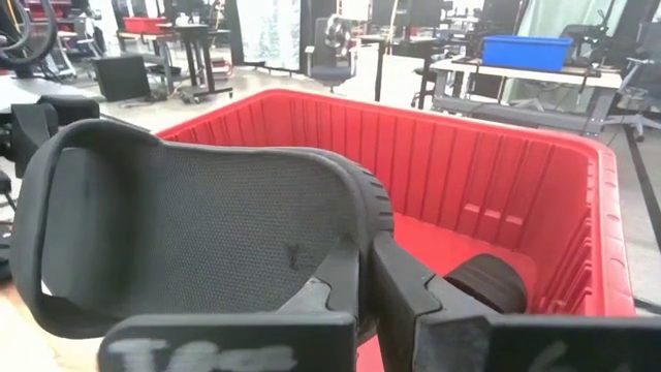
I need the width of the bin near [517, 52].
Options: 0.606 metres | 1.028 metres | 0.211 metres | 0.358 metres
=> 0.211 metres
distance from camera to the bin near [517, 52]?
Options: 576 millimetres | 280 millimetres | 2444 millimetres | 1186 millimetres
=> 2444 millimetres
